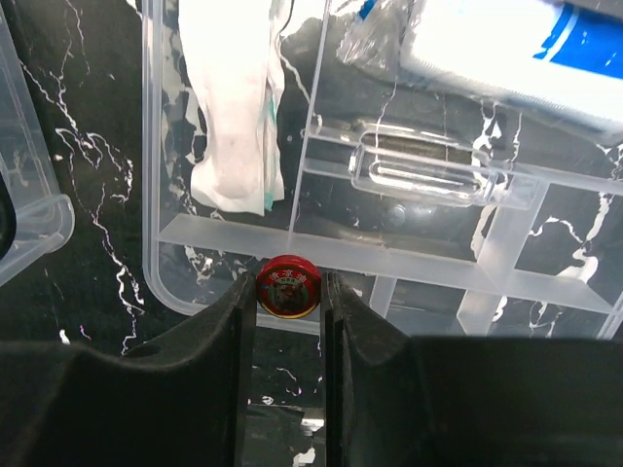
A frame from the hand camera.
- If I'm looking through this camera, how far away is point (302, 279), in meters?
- The camera is 0.143 meters from point (302, 279).
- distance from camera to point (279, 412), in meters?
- Around 0.223 meters.
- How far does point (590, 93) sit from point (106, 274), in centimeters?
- About 21.1 centimeters apart.
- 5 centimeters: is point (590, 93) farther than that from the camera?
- yes
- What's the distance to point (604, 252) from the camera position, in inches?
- Estimated at 7.0 inches.
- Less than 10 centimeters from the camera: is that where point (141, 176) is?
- no
